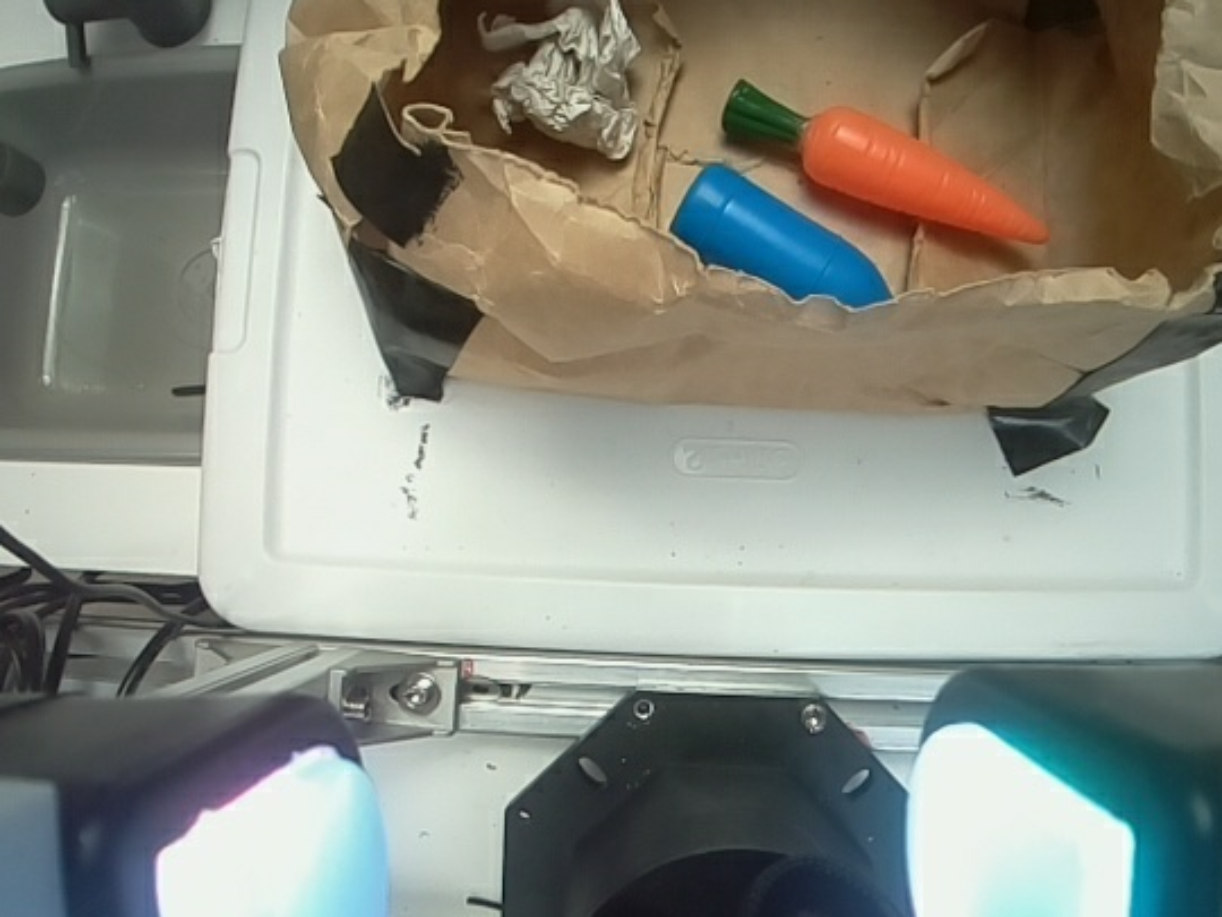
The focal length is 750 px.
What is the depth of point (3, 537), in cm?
30.3
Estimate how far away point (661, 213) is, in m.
0.286
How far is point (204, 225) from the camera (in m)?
0.362
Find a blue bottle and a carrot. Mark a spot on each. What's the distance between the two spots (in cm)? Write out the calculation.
Blue bottle: pixel (745, 229), depth ≈ 25.9 cm
Carrot: pixel (865, 159), depth ≈ 26.4 cm
Difference across the image ≈ 5.3 cm
Depth difference = 26.4 - 25.9 = 0.5 cm
Distance = sqrt(difference across the image^2 + depth difference^2) = sqrt(5.3^2 + 0.5^2) = 5.3 cm
